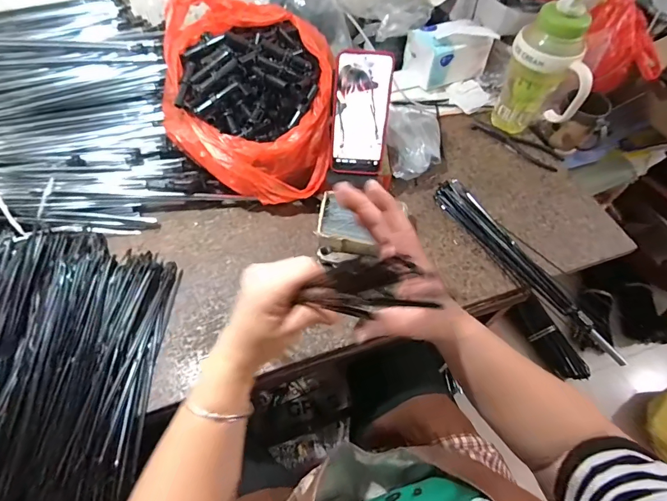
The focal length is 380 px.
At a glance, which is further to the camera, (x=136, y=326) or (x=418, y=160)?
(x=418, y=160)

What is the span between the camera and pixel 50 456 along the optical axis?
394 millimetres

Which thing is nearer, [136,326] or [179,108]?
[136,326]

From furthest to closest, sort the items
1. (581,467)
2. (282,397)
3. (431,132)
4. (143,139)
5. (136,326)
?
1. (282,397)
2. (431,132)
3. (143,139)
4. (136,326)
5. (581,467)

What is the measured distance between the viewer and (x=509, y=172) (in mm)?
689

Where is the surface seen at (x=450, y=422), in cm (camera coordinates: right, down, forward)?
(17.9, 26.2, 57.2)

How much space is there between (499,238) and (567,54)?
321mm

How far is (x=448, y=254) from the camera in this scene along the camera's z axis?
579 mm

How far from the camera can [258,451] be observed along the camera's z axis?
65.4 cm

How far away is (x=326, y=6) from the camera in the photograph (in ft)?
2.232

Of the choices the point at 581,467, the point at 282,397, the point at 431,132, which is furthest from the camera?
the point at 282,397

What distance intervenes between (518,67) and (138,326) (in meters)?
0.717

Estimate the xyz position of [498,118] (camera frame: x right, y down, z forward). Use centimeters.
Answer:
(32.4, -25.9, 73.7)

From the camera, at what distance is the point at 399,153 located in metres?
0.592

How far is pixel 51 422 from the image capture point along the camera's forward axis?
40.8 cm

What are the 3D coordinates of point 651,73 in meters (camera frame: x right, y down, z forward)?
(0.636, -0.354, 0.751)

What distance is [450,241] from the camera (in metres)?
0.591

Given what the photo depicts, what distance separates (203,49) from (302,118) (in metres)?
0.184

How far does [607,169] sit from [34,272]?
1.066m

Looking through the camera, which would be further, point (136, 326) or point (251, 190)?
point (251, 190)

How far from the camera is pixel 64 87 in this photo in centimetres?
60.4

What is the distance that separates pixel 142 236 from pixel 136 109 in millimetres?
218

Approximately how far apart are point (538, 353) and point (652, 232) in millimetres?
563
